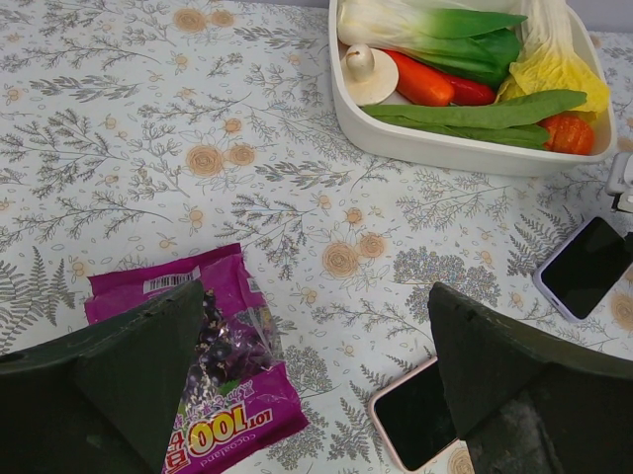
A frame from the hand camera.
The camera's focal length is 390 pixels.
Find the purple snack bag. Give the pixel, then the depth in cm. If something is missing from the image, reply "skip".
(x=231, y=396), 27.8 centimetres

